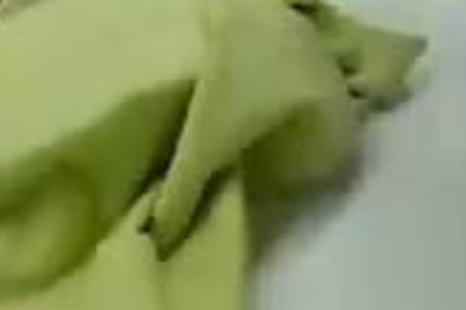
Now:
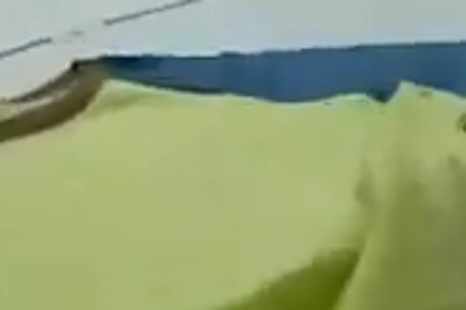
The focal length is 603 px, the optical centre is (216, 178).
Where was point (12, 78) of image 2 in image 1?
out of view
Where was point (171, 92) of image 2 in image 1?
out of view
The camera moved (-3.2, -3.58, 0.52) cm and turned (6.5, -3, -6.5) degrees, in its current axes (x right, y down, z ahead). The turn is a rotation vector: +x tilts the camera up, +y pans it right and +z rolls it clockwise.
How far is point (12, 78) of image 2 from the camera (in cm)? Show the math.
In image 1: out of view, so can't triangulate
Depth by eye ≈ 41.7 cm
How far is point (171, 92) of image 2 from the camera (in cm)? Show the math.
In image 1: out of view, so can't triangulate
Depth by eye ≈ 38.7 cm
